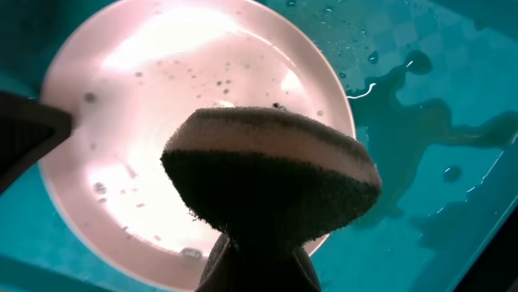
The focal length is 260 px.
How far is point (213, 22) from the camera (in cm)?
15.3
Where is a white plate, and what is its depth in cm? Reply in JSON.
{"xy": [164, 57], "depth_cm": 15.9}
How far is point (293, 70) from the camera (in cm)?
15.9
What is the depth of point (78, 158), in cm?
17.5
